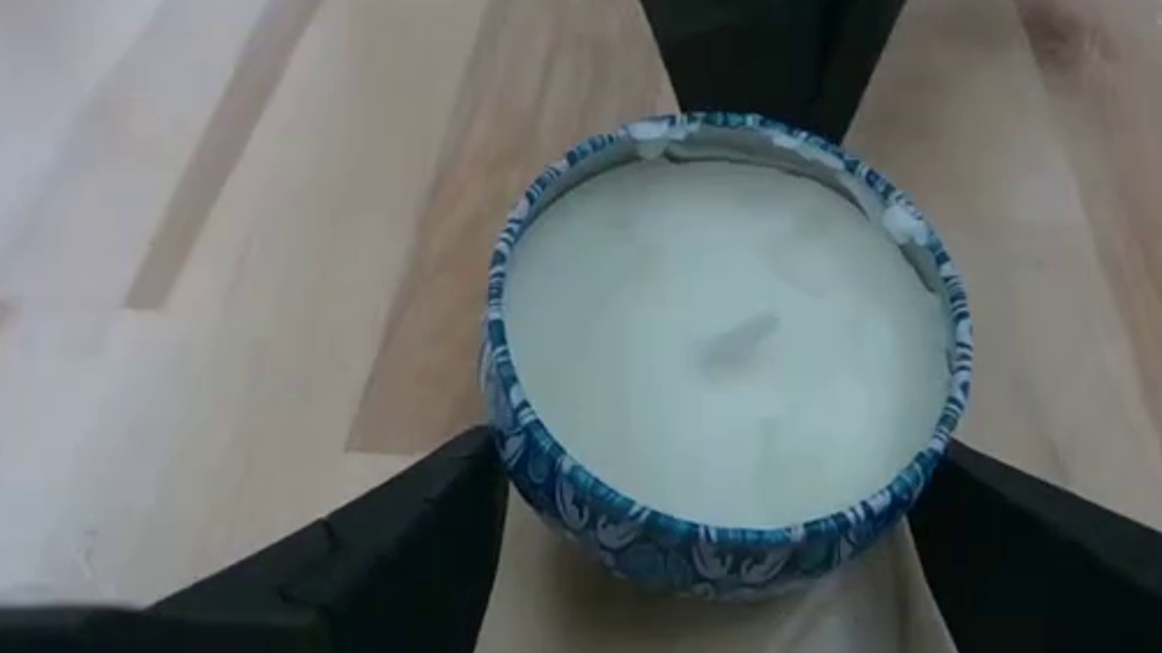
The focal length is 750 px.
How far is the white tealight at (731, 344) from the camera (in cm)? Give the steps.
Physical span: about 5.1 cm
Opposite edges: (509, 337), (943, 351)
Apparent span = sqrt((943 - 509)^2 + (351 - 337)^2) = 434 px
Distance = focal length * physical span / apparent span = 750 * 5.1 / 434 = 8.8 cm
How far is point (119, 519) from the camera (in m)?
0.116
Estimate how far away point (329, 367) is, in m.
0.131
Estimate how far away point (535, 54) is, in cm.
17.7
